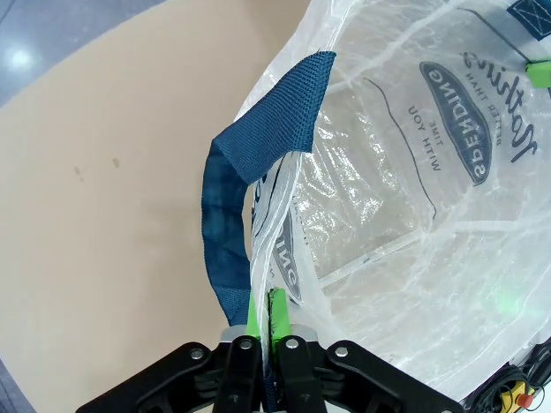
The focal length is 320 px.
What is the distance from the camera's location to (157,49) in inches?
14.61

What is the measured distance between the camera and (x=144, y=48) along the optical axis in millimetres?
369

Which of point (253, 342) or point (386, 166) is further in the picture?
point (386, 166)

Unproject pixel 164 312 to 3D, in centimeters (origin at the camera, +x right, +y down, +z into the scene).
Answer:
(-14.1, 13.5, 37.5)

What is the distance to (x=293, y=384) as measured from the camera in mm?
76

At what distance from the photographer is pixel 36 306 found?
0.352 metres

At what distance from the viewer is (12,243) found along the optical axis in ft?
1.139

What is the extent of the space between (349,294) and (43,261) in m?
0.412

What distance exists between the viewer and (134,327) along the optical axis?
0.370m

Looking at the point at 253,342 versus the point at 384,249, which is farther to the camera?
the point at 384,249

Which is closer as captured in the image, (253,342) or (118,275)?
(253,342)

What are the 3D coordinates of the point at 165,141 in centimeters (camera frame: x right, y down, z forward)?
(-13.6, -8.0, 37.4)

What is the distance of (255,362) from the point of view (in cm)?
8.6

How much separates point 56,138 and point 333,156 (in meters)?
0.374

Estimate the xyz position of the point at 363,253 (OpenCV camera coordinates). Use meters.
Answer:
(0.113, 0.060, 0.397)

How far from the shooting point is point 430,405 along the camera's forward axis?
0.210ft

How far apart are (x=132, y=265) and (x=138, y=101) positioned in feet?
0.682

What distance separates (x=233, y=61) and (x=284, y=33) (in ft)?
0.269

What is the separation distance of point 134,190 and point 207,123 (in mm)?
123

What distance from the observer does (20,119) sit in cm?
34.7

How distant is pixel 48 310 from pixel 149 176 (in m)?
0.249
